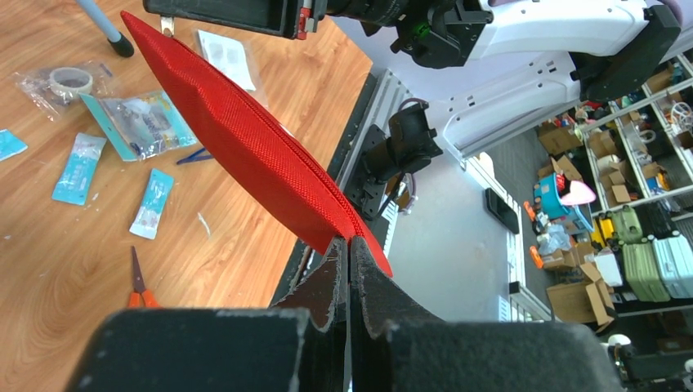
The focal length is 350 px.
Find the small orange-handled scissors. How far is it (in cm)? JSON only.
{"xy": [140, 291], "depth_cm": 33.2}
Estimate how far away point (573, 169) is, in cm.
394.2
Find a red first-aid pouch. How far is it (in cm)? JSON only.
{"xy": [251, 146], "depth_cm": 15.3}
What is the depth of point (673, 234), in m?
3.359
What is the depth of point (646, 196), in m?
3.698
